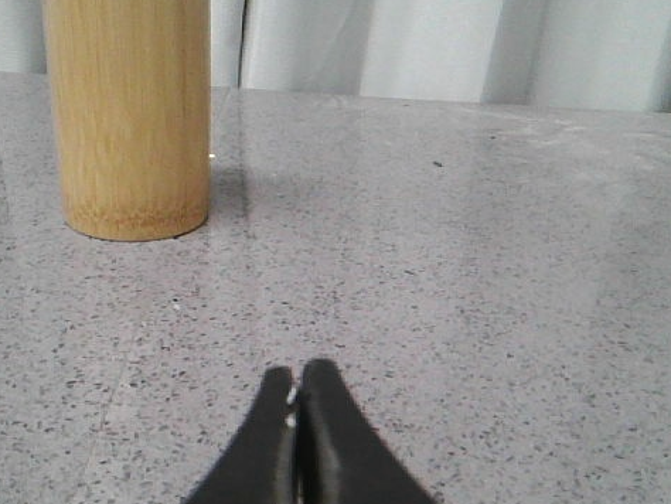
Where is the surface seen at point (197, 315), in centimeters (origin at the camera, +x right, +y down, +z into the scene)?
(-5.9, 2.7, 29.4)

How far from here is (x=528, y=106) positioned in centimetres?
67.7

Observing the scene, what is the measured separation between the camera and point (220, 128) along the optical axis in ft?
1.753

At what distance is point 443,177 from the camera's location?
477 millimetres

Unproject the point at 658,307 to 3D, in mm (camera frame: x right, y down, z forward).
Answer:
(151, 26, 340)

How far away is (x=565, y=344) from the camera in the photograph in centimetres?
30.2

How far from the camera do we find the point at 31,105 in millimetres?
539

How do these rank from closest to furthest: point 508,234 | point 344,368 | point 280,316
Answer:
point 344,368, point 280,316, point 508,234

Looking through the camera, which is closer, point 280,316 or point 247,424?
point 247,424

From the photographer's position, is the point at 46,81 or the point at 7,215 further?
the point at 46,81

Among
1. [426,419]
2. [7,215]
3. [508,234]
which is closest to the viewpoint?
[426,419]

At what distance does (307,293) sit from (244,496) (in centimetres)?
24.3

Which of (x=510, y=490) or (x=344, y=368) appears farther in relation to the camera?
(x=344, y=368)

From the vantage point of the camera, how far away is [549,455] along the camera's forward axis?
24.1 cm

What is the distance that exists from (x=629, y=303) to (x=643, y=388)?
0.229 feet

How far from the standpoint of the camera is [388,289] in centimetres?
33.0

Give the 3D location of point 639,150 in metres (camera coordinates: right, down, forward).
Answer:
(0.241, -0.081, 0.570)

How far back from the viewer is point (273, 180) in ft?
1.456

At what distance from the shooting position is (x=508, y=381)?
0.904 ft

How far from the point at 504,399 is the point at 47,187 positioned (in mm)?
283

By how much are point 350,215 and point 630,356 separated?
0.167m

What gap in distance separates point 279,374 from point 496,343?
20.5cm

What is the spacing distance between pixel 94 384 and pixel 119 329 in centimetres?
3.6
